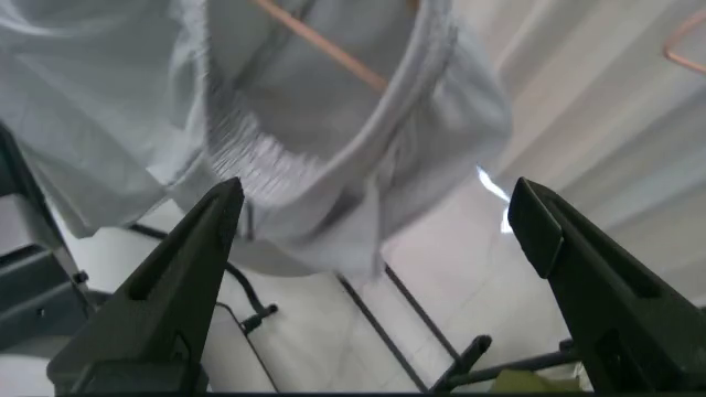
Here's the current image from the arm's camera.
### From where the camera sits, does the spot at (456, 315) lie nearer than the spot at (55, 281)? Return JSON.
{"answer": false}

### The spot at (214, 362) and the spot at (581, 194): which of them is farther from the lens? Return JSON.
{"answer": "spot at (581, 194)"}

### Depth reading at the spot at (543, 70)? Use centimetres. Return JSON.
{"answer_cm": 112.5}

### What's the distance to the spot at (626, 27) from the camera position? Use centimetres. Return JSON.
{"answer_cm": 91.0}

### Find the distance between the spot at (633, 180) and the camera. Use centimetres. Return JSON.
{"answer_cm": 101.9}

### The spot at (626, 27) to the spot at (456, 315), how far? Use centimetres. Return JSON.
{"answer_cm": 91.7}

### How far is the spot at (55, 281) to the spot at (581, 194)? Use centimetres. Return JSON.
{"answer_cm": 132.3}

